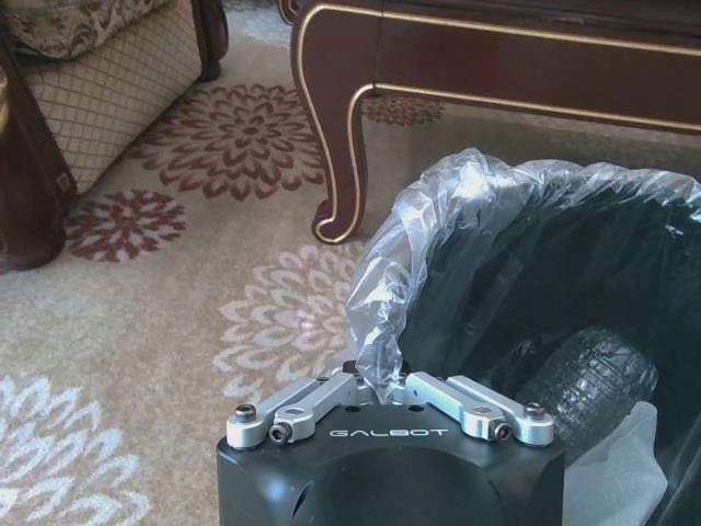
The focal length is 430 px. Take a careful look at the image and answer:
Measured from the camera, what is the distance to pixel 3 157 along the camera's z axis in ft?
1.970

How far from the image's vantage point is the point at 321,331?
0.685 m

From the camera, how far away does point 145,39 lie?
91.4 cm

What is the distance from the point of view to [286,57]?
4.849 feet

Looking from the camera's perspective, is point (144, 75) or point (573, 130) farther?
point (573, 130)

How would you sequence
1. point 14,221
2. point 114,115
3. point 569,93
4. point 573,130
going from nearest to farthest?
point 569,93 → point 14,221 → point 114,115 → point 573,130

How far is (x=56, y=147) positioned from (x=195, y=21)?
0.613m

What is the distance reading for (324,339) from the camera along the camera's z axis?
675mm

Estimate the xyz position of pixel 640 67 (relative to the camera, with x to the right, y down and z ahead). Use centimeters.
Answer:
(36.4, -25.8, 54.4)

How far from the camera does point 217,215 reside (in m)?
0.868

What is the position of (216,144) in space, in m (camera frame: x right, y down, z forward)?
(-0.335, -0.309, 1.054)

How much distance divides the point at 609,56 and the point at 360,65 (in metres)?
0.316

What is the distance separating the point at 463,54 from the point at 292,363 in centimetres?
48.7

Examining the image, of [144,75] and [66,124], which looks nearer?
[66,124]

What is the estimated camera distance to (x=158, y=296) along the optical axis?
2.331 feet

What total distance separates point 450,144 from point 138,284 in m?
0.829

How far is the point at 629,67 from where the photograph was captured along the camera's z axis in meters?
0.546

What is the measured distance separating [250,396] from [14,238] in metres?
0.439

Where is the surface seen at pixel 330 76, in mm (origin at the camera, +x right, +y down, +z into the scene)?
(-33, -274, 607)

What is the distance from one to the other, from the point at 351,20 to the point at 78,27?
440mm

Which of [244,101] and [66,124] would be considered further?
[244,101]

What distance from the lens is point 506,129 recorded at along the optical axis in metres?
1.231

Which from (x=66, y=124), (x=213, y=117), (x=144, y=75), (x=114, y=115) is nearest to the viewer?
(x=66, y=124)
